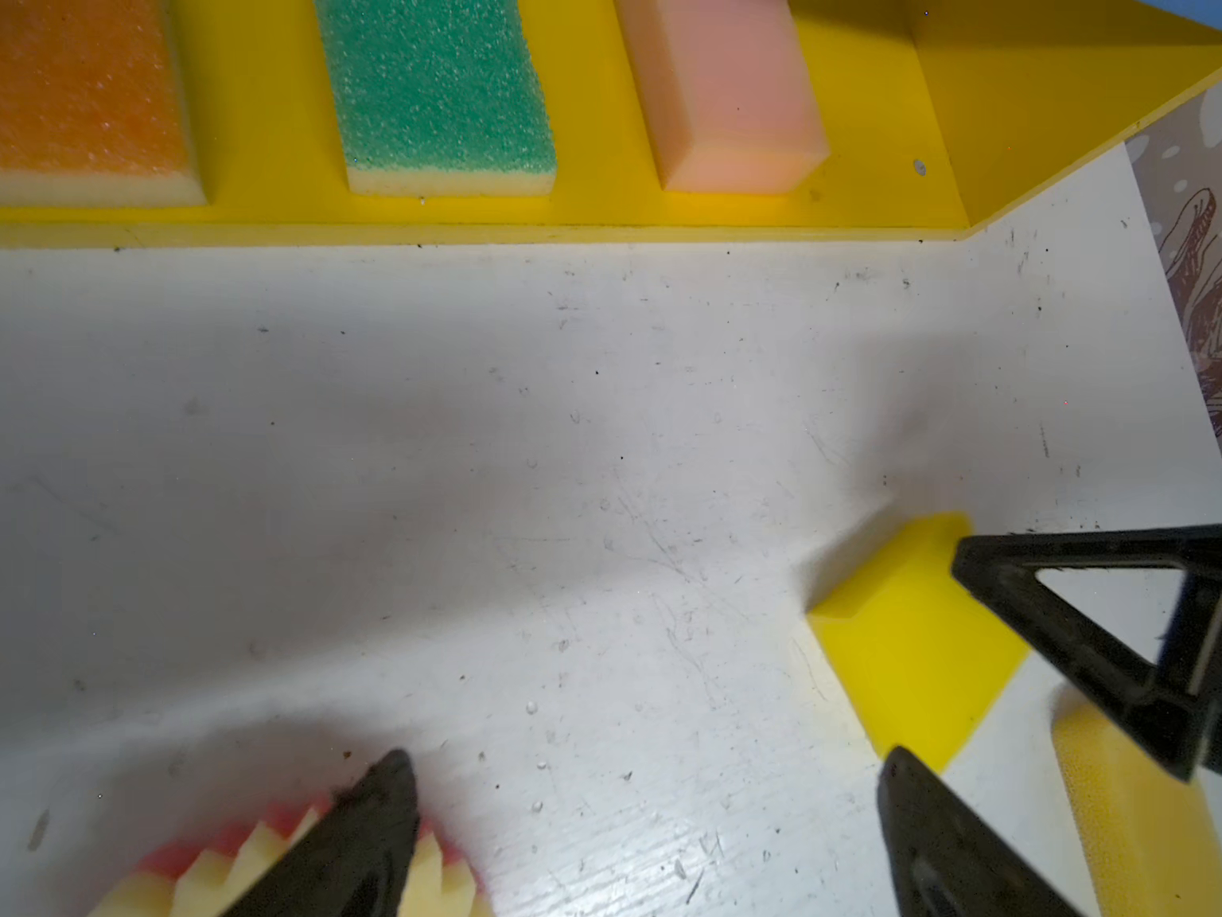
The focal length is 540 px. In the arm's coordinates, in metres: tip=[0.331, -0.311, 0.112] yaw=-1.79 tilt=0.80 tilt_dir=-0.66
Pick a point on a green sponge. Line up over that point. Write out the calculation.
Green sponge: at (433, 77)
Spot straight below the gripper: (519, 694)
Gap right in the image ≈ -0.045 m
Gap up in the image ≈ 0.188 m
Image right, in the arm's axes = (cos(yaw), sin(yaw)) = (cos(-1.79), sin(-1.79)) = (-0.217, -0.976)
Image up, in the arm's axes = (-sin(yaw), cos(yaw)) = (0.976, -0.217)
Move = gap right · image right + gap up · image up = -0.045 · (-0.217, -0.976) + 0.188 · (0.976, -0.217) = (0.193, 0.003) m
New position = tip + move = (0.331, -0.311) + (0.193, 0.003) = (0.524, -0.308) m
Length of the move = √(0.193² + 0.003²) = 0.193 m
Lined up to begin with (within 0.02 m)? 0.193 ≥ 0.02, so no
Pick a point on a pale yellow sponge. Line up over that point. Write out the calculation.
Pale yellow sponge: at (1169, 907)
Spot straight below the gripper: (519, 694)
Gap right in the image ≈ 0.314 m
Gap up in the image ≈ -0.107 m
Image right, in the arm's axes = (cos(yaw), sin(yaw)) = (cos(-1.79), sin(-1.79)) = (-0.217, -0.976)
Image up, in the arm's axes = (-sin(yaw), cos(yaw)) = (0.976, -0.217)
Move = gap right · image right + gap up · image up = 0.314 · (-0.217, -0.976) + (-0.107) · (0.976, -0.217) = (-0.173, -0.283) m
New position = tip + move = (0.331, -0.311) + (-0.173, -0.283) = (0.158, -0.594) m
Length of the move = √((-0.173)² + (-0.283)²) = 0.332 m
Lined up to begin with (within 0.02 m)? 0.332 ≥ 0.02, so no
